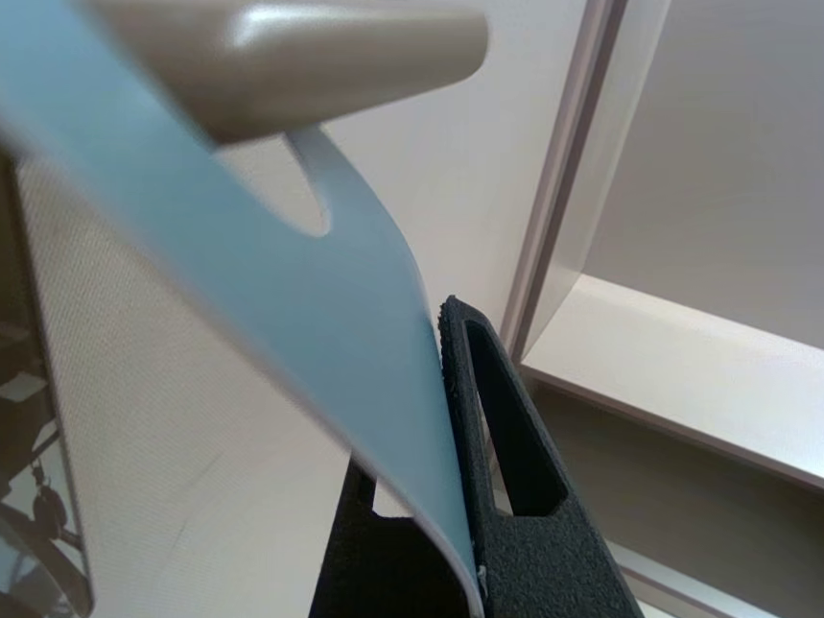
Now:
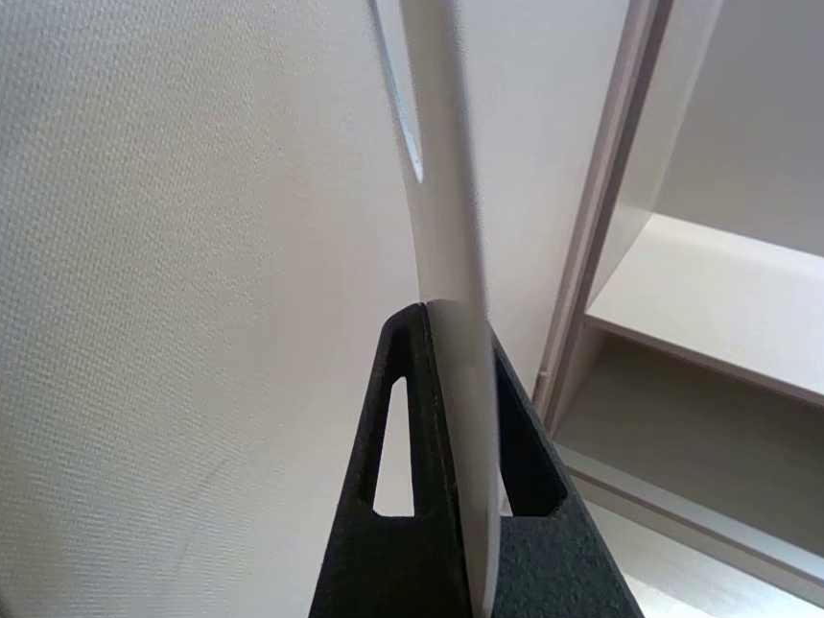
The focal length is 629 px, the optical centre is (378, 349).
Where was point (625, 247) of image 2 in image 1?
[557, 303]
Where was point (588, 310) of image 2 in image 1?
[523, 360]
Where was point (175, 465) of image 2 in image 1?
[183, 505]
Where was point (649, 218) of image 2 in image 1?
[578, 278]
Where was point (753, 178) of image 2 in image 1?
[666, 245]
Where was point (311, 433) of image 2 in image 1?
[295, 475]
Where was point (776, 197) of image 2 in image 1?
[686, 262]
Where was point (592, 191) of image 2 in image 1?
[529, 250]
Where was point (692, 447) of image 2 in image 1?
[614, 493]
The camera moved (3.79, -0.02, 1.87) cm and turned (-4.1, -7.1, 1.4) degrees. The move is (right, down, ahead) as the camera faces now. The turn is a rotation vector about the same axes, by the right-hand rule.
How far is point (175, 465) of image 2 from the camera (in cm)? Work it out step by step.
Same point in image 1: (183, 505)
Lens distortion: small
Without the rotation = (183, 505) rotated by (4.1, 7.1, -1.4) degrees = (271, 458)
Parallax in x = 271 - 175 = 96 px
Pixels from centre = 271 - 378 = -107 px
Depth = (focal length × move right - pixels from centre × move ahead) / parallax = (629 × 3.79 - (-107) × 1.87) / 96 = (2383.91 - (-200.09)) / 96 = 2584 / 96 = 26.9 cm
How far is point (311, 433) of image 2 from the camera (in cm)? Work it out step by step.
Same point in image 1: (295, 475)
Lens distortion: small
Without the rotation = (295, 475) rotated by (4.1, 7.1, -1.4) degrees = (376, 429)
Parallax in x = 376 - 311 = 65 px
Pixels from centre = 376 - 378 = -2 px
Depth = (focal length × move right - pixels from centre × move ahead) / parallax = (629 × 3.79 - (-2) × 1.87) / 65 = (2383.91 - (-3.74)) / 65 = 2387.65 / 65 = 36.7 cm
